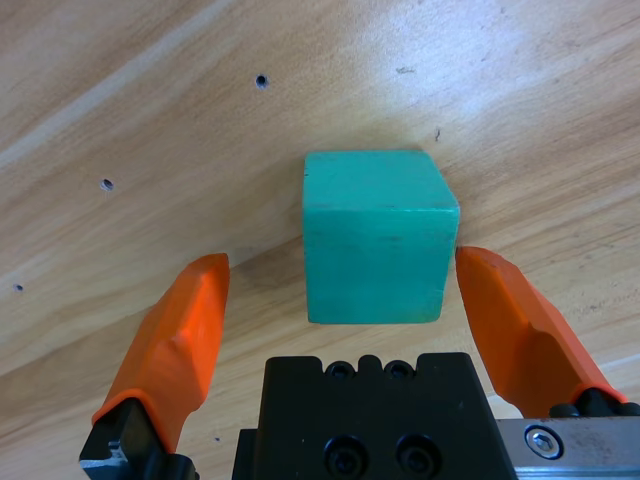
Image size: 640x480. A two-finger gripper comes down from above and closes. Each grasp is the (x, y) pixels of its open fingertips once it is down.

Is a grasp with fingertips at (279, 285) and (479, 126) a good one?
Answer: Yes

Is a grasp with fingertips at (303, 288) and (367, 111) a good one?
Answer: Yes

